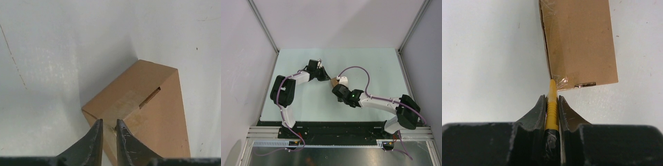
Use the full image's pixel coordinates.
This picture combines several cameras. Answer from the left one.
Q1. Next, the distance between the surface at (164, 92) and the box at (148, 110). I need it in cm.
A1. Close to 2.5 centimeters.

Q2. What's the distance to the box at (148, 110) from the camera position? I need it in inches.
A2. About 6.7 inches.

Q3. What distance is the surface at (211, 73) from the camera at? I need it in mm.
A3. I'd estimate 361 millimeters.

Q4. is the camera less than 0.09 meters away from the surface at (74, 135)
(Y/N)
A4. N

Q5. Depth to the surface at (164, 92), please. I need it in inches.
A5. I'd estimate 7.1 inches.

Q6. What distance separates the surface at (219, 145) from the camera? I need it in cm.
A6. I'd estimate 50.8 centimeters.

